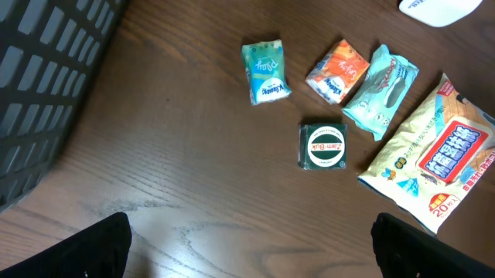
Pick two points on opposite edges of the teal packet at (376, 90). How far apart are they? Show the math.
Real size ~ 5.7 cm
Edges: (363, 83), (400, 103)
Apparent size = sqrt((400 - 363)**2 + (103 - 83)**2) = 42 px
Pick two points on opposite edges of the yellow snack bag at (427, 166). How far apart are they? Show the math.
Real size ~ 17.1 cm
Edges: (397, 204), (476, 107)
Apparent size = sqrt((476 - 397)**2 + (204 - 107)**2) = 125 px
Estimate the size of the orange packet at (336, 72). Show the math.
Real size ~ 7.4 cm
Edges: (319, 93), (355, 51)
Apparent size = sqrt((355 - 319)**2 + (93 - 51)**2) = 55 px
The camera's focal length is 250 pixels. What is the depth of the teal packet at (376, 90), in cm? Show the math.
Distance = focal length * real size / apparent size = 250 * 5.7 / 42 = 33.9 cm
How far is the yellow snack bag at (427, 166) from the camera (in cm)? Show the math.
Distance = focal length * real size / apparent size = 250 * 17.1 / 125 = 34.2 cm
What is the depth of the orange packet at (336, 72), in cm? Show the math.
Distance = focal length * real size / apparent size = 250 * 7.4 / 55 = 33.6 cm
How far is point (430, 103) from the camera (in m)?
0.366
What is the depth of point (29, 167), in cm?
23.3
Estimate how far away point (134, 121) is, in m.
0.319
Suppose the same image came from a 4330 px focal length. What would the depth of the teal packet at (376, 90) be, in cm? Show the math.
Distance = focal length * real size / apparent size = 4330 * 5.7 / 42 = 587.6 cm
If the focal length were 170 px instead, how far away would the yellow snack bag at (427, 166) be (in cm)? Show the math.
Distance = focal length * real size / apparent size = 170 * 17.1 / 125 = 23.3 cm
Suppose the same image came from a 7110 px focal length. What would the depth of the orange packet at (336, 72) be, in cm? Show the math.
Distance = focal length * real size / apparent size = 7110 * 7.4 / 55 = 956.6 cm
